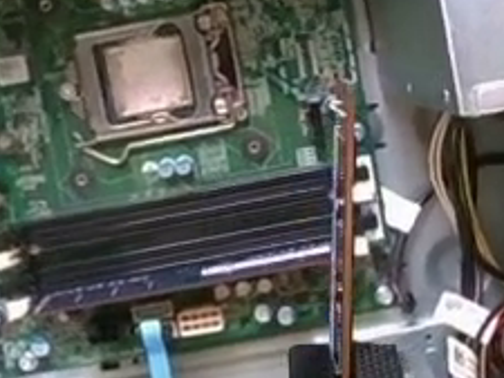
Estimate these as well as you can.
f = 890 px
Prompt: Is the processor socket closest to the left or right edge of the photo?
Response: Left.

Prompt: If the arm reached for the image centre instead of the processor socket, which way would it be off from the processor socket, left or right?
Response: Right.

